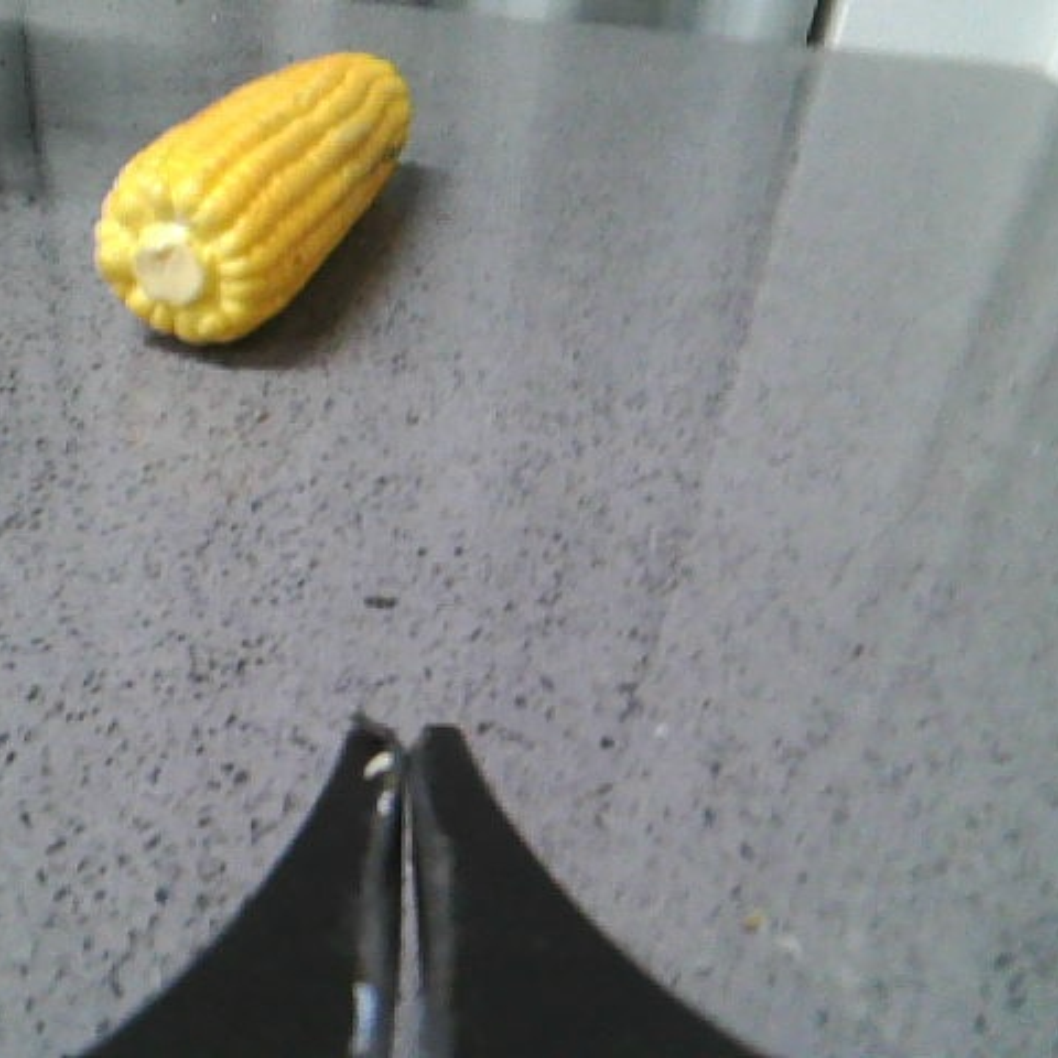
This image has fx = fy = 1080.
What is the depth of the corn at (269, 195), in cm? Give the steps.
Physical size ≈ 4.6 cm
Edge pixels: (193, 119), (327, 253)
Size in the image = sqrt((327 - 193)^2 + (253 - 119)^2) = 190 px
Distance = focal length * physical size / size in the image = 1080 * 4.6 / 190 = 26.1 cm
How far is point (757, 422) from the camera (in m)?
0.269
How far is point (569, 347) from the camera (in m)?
0.293
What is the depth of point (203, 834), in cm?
15.9
